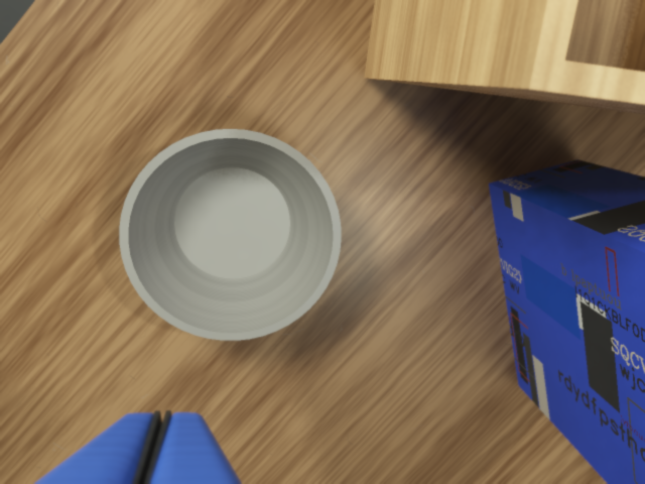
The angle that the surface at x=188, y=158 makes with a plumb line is 31 degrees.
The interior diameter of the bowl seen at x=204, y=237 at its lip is 7.9 centimetres.
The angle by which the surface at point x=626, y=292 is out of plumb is 0 degrees.
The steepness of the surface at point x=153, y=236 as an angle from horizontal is 58 degrees.
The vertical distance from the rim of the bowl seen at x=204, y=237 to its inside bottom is 2.4 centimetres.
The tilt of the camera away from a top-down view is 18 degrees.
